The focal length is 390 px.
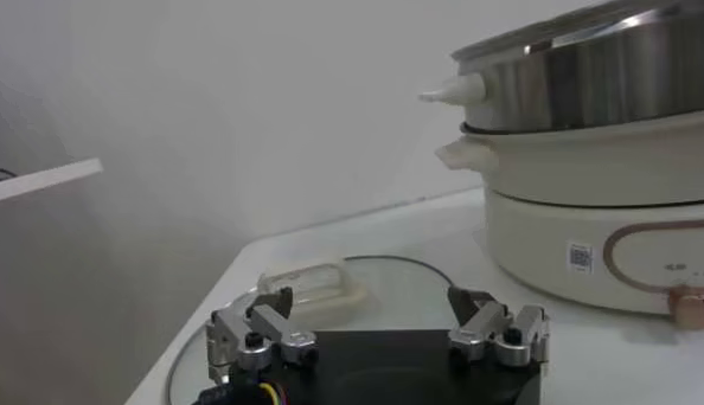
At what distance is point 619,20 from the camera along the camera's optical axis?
0.225 metres

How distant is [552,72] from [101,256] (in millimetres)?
790

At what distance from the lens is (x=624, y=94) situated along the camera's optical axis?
23.4 centimetres

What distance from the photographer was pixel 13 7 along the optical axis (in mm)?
610

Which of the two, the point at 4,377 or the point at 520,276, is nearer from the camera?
the point at 520,276

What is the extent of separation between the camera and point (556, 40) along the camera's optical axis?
248mm

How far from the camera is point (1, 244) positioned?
0.719 meters

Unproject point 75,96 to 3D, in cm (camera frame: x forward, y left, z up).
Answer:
(64.7, 46.5, 17.8)

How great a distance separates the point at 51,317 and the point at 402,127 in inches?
30.71

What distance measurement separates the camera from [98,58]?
2.072 ft

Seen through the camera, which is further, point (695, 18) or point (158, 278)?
point (158, 278)

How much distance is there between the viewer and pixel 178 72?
0.639 m

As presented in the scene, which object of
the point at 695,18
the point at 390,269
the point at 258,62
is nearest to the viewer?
the point at 695,18

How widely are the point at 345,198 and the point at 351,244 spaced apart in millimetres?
140

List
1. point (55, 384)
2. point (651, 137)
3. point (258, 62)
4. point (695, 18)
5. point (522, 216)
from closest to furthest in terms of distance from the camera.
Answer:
point (695, 18) → point (651, 137) → point (522, 216) → point (258, 62) → point (55, 384)

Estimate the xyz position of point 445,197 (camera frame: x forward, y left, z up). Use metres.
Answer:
(0.686, -0.162, 0.009)

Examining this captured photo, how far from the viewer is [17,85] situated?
0.642m

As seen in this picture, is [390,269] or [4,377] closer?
[390,269]

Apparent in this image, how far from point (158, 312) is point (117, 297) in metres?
0.082

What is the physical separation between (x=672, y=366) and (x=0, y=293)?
3.353 ft

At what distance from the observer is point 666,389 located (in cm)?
22.5

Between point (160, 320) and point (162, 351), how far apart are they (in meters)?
0.072

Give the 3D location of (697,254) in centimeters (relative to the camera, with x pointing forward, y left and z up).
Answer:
(24.2, -21.4, -3.2)
